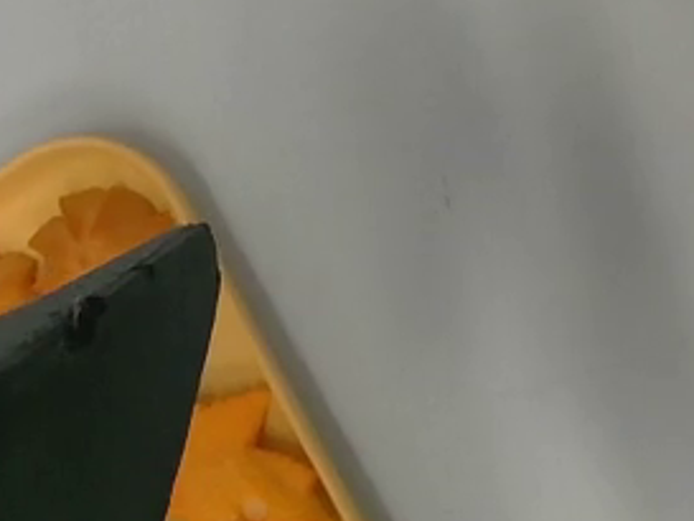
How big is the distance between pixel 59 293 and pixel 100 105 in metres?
0.188

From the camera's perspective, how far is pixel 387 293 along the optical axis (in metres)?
0.277

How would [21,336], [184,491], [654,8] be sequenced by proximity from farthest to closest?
[184,491] → [654,8] → [21,336]

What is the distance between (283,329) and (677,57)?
5.17 inches

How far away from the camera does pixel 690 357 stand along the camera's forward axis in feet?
0.837

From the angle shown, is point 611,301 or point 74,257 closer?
point 611,301

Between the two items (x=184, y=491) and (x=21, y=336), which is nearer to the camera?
(x=21, y=336)

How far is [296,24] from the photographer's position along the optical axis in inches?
11.15

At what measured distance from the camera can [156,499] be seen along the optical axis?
137 mm

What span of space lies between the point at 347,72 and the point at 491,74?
0.135 ft

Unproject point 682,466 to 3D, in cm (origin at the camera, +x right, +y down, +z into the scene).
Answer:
(8.7, 5.4, 25.7)

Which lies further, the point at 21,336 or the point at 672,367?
the point at 672,367

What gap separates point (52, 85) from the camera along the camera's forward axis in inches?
12.00

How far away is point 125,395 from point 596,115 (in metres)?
0.172

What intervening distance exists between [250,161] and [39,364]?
0.188 meters

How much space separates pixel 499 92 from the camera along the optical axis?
10.52 inches

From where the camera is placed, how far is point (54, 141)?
0.291 m

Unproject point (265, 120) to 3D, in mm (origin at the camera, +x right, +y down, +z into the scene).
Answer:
(-23, -40, 286)

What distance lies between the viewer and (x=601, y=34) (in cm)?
25.9

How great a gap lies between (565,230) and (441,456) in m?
0.069

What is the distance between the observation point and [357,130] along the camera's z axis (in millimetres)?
279

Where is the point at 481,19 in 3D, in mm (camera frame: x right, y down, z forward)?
(37, -67, 268)

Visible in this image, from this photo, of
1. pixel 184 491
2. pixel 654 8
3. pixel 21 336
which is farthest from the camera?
pixel 184 491
